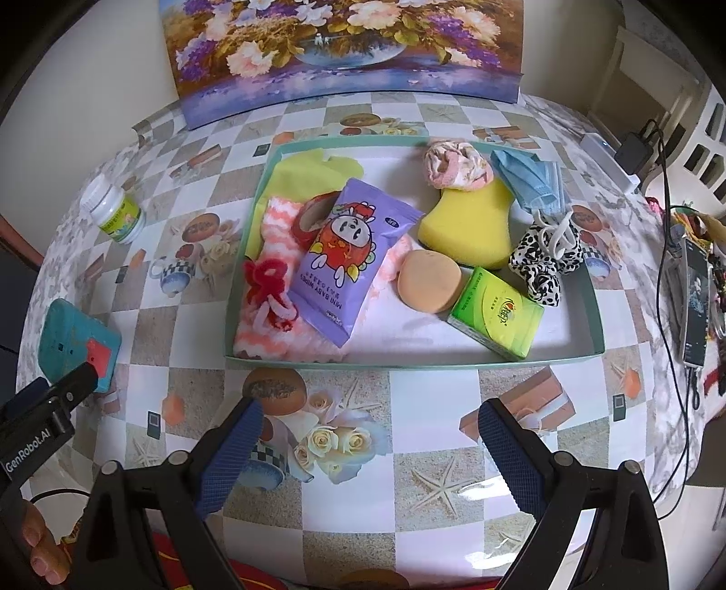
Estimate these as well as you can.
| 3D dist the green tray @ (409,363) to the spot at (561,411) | 13.7cm |
